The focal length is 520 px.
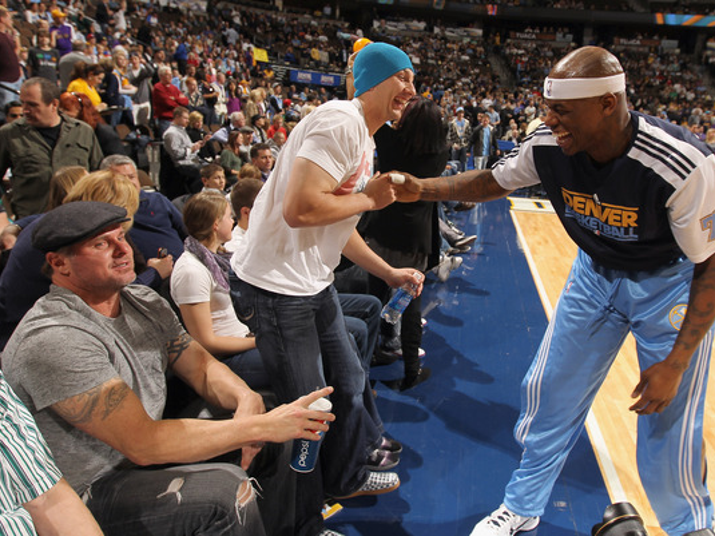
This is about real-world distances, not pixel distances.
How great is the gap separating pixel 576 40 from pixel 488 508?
35426 millimetres

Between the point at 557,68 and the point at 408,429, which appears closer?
the point at 557,68

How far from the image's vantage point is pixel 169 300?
2.64m

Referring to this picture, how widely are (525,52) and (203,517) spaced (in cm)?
3388

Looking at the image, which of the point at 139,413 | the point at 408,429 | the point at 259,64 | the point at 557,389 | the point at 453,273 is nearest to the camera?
the point at 139,413

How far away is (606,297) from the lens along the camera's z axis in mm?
1960

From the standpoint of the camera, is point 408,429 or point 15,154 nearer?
point 408,429

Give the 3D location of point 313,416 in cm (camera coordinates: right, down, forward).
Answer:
(-14, 46, 164)

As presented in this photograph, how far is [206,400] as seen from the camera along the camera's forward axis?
190 centimetres

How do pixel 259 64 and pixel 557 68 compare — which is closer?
pixel 557 68

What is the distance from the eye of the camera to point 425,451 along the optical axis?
109 inches

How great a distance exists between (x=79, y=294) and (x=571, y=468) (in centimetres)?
241

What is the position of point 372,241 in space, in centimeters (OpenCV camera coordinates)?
(9, -17, 331)

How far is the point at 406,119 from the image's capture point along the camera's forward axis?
9.47ft

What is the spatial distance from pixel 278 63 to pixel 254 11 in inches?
223

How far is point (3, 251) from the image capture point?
109 inches

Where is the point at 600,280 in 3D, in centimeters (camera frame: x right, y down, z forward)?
(93, 5, 199)

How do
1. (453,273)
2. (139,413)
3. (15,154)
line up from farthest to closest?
(453,273)
(15,154)
(139,413)

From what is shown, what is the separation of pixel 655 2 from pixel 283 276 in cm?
3841

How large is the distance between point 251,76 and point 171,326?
720 inches

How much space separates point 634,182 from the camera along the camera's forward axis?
5.58ft

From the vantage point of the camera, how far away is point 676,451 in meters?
1.83

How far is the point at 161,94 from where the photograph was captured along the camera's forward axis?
7.65 metres
